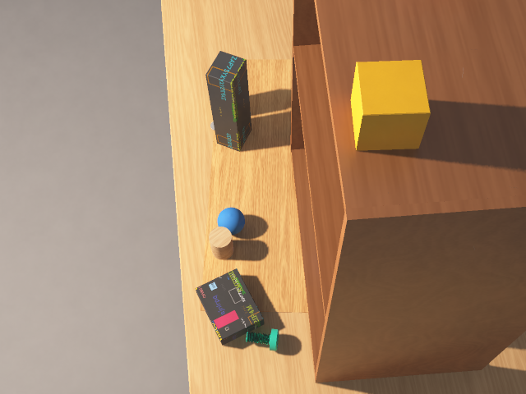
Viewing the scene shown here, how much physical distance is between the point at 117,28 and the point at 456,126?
1.89m

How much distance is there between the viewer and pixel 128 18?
87.30 inches

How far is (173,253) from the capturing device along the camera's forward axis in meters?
1.81

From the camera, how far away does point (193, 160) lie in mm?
1099

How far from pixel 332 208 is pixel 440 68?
26.6 cm

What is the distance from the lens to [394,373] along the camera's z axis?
90.6 cm

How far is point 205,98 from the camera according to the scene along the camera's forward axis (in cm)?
115.8

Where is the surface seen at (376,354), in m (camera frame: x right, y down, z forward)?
(0.138, 0.192, 0.802)

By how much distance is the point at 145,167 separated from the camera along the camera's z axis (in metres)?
1.94

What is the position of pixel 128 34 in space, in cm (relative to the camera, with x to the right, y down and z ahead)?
(-44.6, -54.1, 218.5)

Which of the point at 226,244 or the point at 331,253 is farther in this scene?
the point at 226,244

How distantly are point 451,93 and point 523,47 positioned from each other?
0.255ft

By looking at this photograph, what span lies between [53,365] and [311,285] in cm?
96.9

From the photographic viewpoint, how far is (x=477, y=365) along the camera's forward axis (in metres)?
0.90

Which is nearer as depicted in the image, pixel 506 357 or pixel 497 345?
pixel 497 345

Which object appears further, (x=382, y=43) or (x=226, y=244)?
(x=226, y=244)

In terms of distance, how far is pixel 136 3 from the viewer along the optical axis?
2.25 metres
